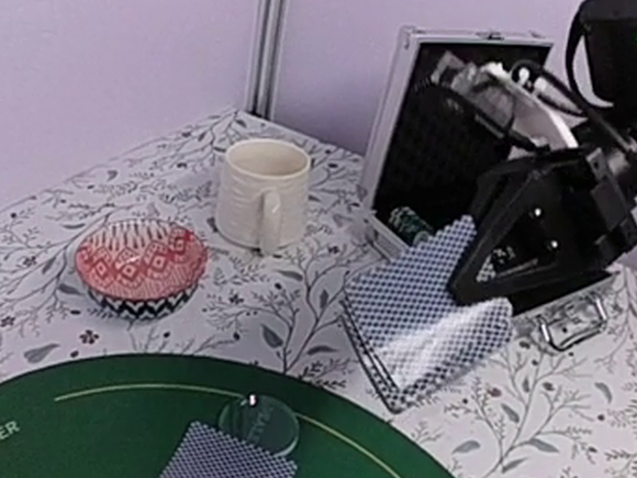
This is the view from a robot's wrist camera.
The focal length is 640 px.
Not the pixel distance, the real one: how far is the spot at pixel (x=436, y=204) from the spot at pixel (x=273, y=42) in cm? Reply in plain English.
Estimated: 39.7 cm.

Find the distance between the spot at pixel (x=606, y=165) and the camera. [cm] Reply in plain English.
I'd estimate 31.3 cm.

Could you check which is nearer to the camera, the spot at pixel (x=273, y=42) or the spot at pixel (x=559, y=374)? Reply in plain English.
Should be the spot at pixel (x=559, y=374).

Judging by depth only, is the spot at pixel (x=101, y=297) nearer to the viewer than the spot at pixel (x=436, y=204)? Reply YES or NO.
YES.

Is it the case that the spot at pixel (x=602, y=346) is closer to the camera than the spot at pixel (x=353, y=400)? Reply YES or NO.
NO.

